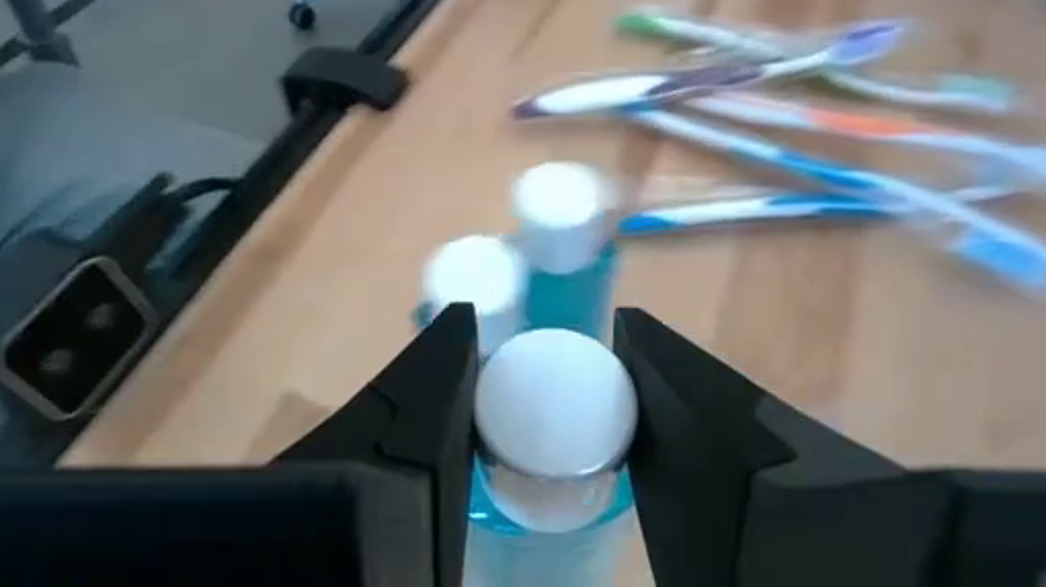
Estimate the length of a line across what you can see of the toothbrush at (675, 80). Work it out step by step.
True span ≈ 18.9 cm
Opposite edges: (513, 113), (903, 35)
Apparent span = √((903 - 513)² + (113 - 35)²) = 398 px
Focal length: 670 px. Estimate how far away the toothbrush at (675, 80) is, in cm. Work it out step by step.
Distance from the camera = focal length · true span / apparent span = 670 · 18.9 / 398 = 31.8 cm
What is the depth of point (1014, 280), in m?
0.256
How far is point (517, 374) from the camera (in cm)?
9.0
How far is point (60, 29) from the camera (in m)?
1.737
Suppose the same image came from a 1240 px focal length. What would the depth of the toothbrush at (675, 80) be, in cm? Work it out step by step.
Distance from the camera = focal length · true span / apparent span = 1240 · 18.9 / 398 = 58.9 cm
